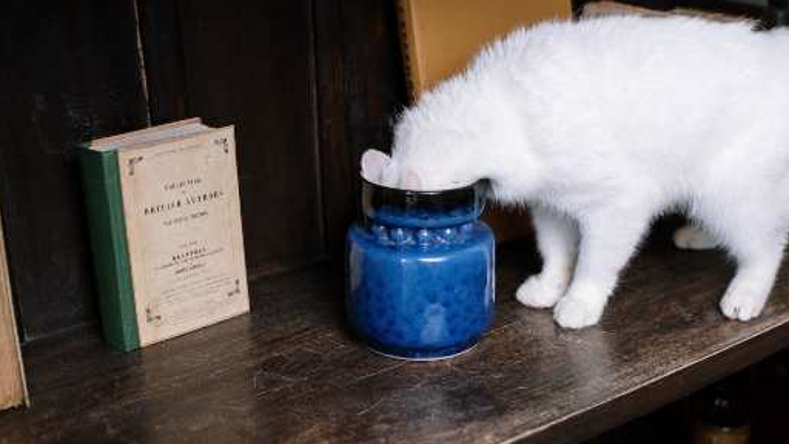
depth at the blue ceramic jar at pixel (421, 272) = 129 centimetres
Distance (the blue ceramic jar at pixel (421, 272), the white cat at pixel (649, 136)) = 23 centimetres
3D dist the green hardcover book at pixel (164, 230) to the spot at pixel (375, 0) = 28 centimetres
